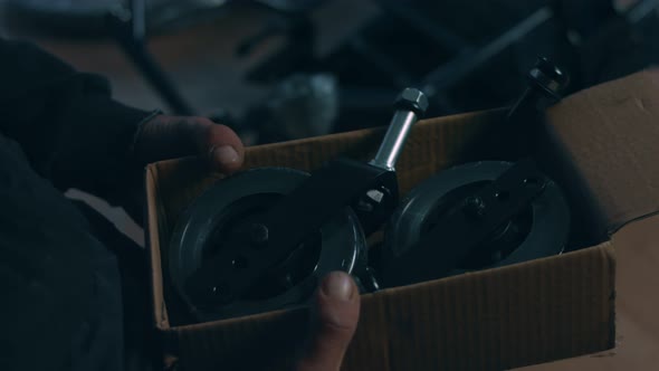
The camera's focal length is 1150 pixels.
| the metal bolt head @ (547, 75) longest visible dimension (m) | 0.021 |
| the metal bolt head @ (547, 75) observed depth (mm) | 651 |
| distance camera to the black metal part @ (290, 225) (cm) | 61.3 |
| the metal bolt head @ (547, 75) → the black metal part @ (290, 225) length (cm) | 17.1 |
